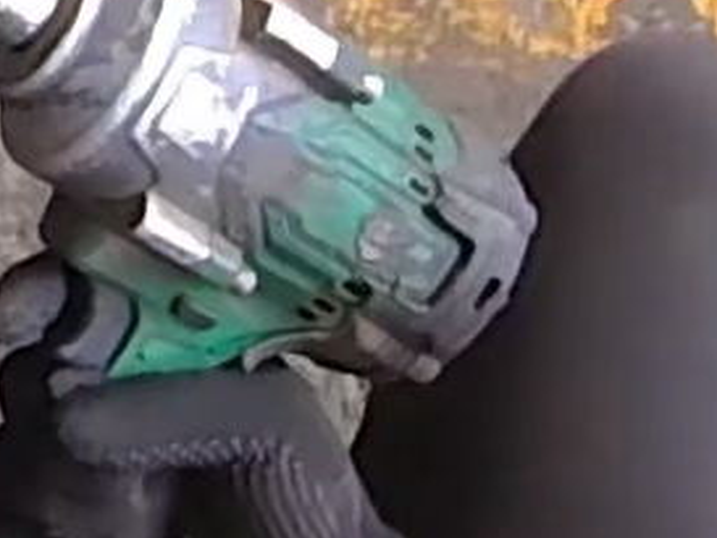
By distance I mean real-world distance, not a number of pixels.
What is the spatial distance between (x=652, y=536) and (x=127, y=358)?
0.573 feet

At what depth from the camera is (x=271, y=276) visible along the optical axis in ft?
1.378

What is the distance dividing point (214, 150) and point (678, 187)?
0.562 ft

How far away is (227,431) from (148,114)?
0.308 ft

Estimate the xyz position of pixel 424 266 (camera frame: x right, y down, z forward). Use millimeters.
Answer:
(17, 0, 436)

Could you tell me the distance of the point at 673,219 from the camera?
50.3cm

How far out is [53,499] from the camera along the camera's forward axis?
0.426 meters

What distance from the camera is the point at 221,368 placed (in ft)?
1.417

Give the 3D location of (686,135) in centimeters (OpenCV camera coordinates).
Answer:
(9.6, -3.9, 50.6)

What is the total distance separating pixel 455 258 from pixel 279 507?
0.083 metres

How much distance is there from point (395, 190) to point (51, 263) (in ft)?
0.301

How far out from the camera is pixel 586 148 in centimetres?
51.5

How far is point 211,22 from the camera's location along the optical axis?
387mm

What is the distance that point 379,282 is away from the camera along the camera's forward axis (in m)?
0.431

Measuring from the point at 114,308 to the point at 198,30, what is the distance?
0.082 meters

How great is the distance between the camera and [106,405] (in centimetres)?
41.3

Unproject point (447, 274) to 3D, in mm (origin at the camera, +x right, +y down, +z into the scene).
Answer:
(23, 2, 438)

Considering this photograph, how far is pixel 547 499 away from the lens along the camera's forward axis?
1.642 feet
